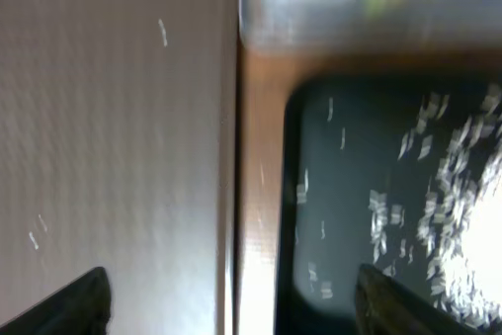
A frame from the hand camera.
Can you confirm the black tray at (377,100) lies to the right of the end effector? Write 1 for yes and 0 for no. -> 1
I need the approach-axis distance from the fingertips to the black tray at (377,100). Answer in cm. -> 14.3 centimeters
